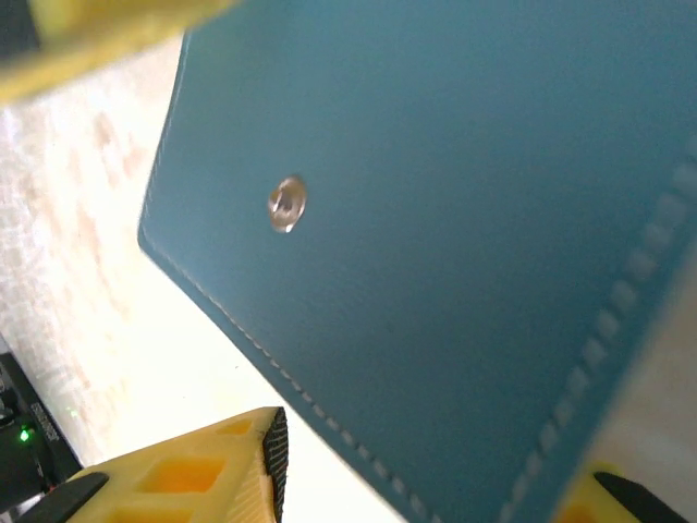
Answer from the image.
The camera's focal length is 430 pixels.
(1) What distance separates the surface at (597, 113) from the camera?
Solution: 5.6 cm or so.
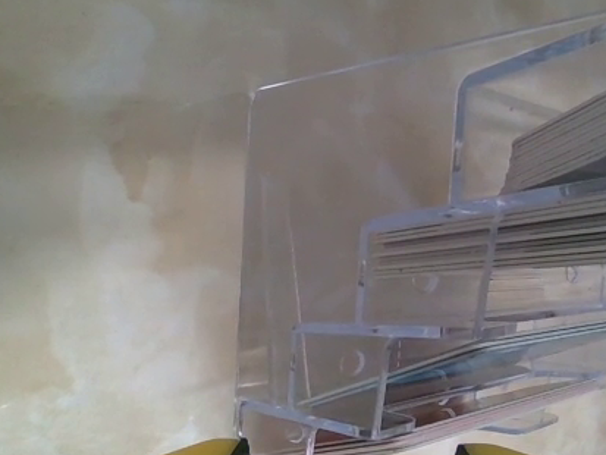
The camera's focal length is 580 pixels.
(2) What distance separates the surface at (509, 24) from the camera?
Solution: 20.8 cm or so.
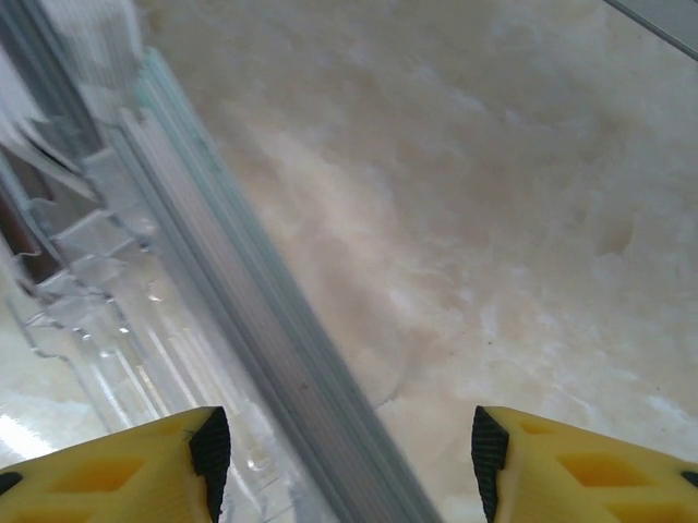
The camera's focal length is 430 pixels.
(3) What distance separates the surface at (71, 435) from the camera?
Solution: 18.0 cm or so.
